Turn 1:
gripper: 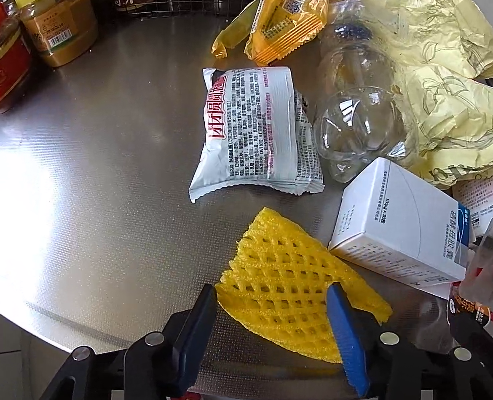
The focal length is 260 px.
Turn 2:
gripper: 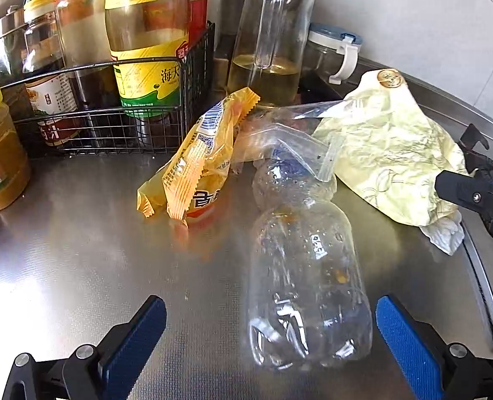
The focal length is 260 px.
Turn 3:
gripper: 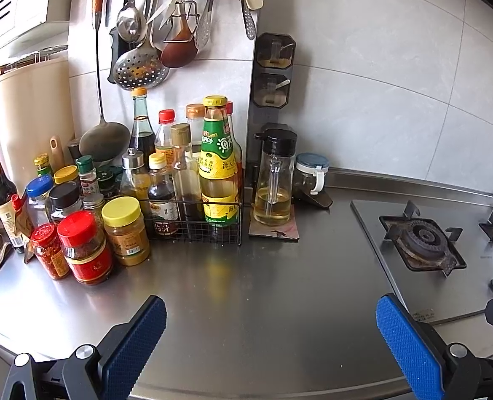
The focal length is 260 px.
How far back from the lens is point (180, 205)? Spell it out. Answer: Forty-seven centimetres.
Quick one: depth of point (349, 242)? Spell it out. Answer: Fifty-two centimetres.
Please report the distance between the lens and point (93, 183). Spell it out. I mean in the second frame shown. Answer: Twenty-one centimetres.
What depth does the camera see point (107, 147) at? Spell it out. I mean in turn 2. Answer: Twenty-three centimetres.
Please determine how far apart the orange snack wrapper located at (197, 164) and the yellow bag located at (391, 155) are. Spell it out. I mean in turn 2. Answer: Fifteen centimetres.
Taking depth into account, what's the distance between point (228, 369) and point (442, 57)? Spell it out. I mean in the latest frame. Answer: Ninety-one centimetres.
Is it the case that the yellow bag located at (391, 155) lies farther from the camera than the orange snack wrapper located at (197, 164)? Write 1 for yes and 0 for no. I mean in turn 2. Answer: 1
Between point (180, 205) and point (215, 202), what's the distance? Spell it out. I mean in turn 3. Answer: Seven centimetres.
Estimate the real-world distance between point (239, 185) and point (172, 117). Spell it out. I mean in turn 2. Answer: Eight centimetres.
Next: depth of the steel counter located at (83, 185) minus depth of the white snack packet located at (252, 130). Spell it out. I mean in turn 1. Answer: Two centimetres.
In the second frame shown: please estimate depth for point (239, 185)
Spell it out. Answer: Twenty-two centimetres.
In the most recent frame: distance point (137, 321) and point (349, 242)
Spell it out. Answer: Fifty-one centimetres.
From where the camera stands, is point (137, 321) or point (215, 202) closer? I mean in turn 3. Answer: Point (137, 321).
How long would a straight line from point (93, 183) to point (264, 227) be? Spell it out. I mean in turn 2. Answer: Sixteen centimetres.
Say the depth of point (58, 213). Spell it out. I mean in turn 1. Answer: Fourteen centimetres.
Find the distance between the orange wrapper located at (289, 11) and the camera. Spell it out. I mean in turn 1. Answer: Fifteen centimetres.
